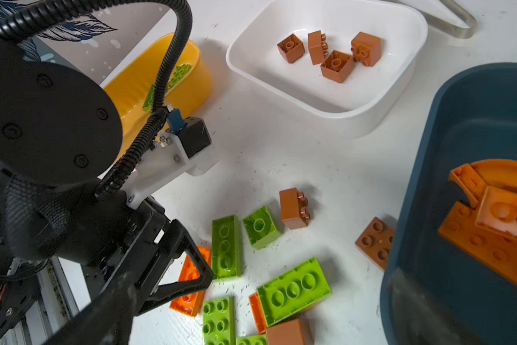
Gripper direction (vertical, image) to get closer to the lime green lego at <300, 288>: down.
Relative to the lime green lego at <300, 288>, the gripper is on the left.
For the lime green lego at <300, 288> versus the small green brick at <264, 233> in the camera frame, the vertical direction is down.
